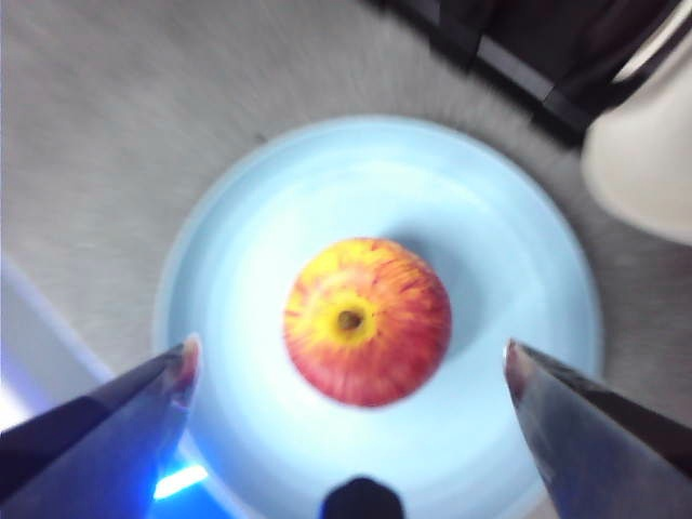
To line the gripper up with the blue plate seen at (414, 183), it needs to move 3 cm right.
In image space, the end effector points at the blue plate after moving up.
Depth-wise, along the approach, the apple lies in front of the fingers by 4 cm.
